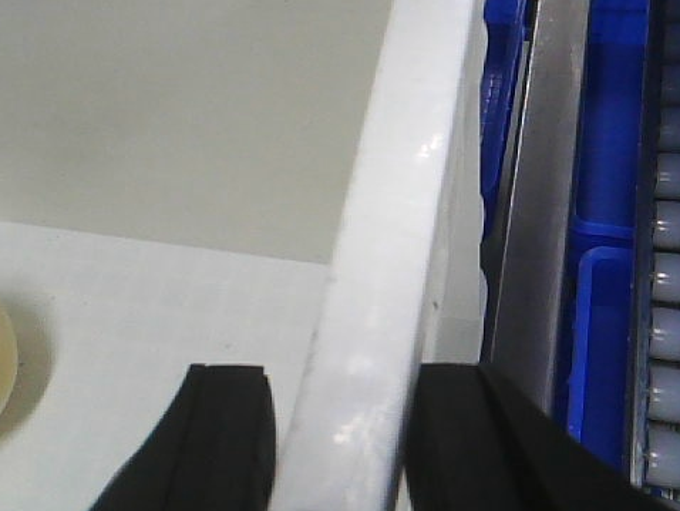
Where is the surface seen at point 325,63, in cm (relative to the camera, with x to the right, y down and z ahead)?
(-0.5, -5.8, 21.0)

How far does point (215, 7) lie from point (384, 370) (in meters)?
0.135

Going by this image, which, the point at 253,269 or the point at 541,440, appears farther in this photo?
the point at 253,269

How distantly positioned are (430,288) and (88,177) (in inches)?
9.85

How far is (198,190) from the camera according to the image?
1.032 feet

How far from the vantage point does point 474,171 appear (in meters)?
0.218

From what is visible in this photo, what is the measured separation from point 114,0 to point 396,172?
0.456ft

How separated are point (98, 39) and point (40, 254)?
7.19 inches

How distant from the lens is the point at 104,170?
0.315 metres

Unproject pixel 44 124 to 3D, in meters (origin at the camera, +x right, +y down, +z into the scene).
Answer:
(-0.123, -0.055, 0.293)

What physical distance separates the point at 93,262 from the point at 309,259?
115 mm

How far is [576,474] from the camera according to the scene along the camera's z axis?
0.082 m

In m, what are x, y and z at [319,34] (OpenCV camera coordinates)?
(-0.006, -0.061, 0.193)

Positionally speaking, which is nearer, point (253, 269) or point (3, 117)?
point (3, 117)

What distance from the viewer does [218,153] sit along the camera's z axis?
0.935ft

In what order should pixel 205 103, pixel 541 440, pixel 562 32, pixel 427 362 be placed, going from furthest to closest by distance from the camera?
pixel 562 32, pixel 205 103, pixel 427 362, pixel 541 440

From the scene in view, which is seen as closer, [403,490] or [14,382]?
[403,490]

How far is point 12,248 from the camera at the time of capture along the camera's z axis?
1.262 ft

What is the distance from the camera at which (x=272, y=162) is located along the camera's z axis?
0.927 ft

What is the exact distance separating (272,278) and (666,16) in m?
0.362

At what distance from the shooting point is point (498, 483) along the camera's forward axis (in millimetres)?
85

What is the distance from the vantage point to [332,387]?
101 millimetres

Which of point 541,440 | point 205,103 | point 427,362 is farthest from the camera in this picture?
point 205,103
